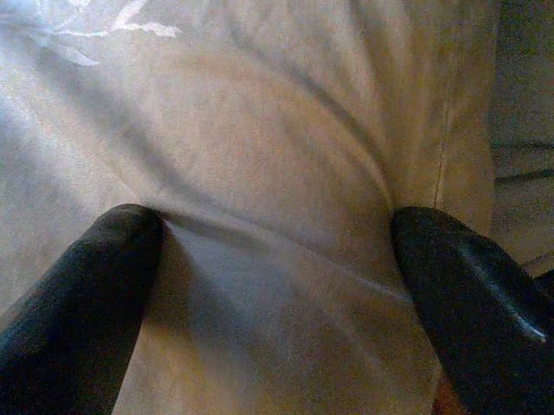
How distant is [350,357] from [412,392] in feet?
0.07

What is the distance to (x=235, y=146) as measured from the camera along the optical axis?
3.64 inches

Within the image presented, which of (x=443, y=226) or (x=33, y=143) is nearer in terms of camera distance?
(x=443, y=226)

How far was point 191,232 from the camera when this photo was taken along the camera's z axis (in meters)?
0.09

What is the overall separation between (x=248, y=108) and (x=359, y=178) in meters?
0.04

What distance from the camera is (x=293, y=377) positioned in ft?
0.28

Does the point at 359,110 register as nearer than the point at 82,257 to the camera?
No

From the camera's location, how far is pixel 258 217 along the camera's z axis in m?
0.09

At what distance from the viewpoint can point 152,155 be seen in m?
0.10

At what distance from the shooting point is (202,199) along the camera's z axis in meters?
0.09

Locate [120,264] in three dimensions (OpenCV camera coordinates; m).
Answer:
(-0.032, 0.013, 0.073)

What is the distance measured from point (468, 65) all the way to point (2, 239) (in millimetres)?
152

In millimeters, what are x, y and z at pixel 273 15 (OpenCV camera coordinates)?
(0, -54, 97)

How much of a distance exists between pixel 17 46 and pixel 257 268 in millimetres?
102

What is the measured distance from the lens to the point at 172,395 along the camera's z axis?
88mm

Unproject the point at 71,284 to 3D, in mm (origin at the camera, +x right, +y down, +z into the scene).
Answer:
(-36, 14, 62)

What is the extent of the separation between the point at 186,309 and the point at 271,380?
2.8 cm

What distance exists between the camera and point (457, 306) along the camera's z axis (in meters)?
0.07

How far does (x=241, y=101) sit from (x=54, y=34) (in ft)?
0.22

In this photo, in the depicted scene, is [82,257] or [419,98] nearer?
[82,257]

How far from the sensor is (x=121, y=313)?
0.07 meters
